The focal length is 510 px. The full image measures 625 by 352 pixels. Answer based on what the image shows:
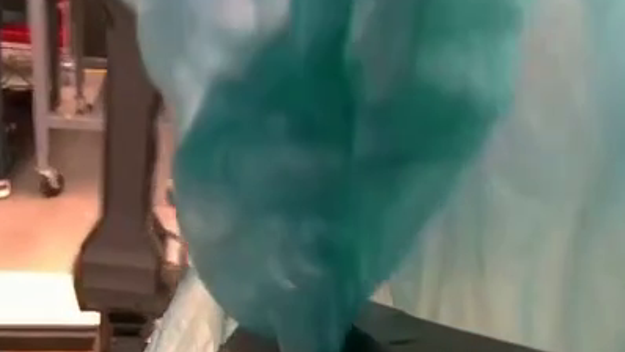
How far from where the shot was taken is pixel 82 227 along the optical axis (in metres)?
2.047

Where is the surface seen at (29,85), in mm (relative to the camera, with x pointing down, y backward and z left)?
(-477, -2508, 1482)

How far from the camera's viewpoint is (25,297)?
0.532 metres

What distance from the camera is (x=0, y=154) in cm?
214.5

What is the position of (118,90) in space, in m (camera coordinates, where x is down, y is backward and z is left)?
(-0.062, -0.354, 0.140)

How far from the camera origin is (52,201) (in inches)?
85.73

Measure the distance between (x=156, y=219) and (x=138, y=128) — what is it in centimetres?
7.7

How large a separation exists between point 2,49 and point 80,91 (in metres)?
0.428

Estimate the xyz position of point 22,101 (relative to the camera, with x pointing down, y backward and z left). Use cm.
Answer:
(-41.1, -259.9, 157.6)

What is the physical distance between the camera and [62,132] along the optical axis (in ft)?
8.947

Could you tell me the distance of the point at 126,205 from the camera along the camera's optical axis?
1.249 ft

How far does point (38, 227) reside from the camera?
78.13 inches

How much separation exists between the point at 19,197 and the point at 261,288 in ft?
8.117

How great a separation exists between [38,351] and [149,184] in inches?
9.11

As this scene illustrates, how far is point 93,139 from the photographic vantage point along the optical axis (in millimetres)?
2802

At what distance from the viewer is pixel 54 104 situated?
2.323 m
